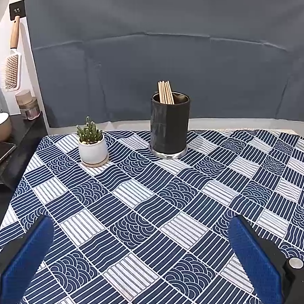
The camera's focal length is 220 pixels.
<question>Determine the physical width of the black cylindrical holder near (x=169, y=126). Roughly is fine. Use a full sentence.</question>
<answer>The black cylindrical holder near (x=169, y=126) has a width of 10 centimeters.</answer>
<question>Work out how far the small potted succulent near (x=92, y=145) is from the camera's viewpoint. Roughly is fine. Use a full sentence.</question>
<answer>In this image, the depth of the small potted succulent near (x=92, y=145) is roughly 55 centimeters.</answer>
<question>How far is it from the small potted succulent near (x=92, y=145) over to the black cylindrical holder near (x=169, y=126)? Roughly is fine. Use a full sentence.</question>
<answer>The actual distance between the small potted succulent near (x=92, y=145) and the black cylindrical holder near (x=169, y=126) is close to 20 centimeters.</answer>
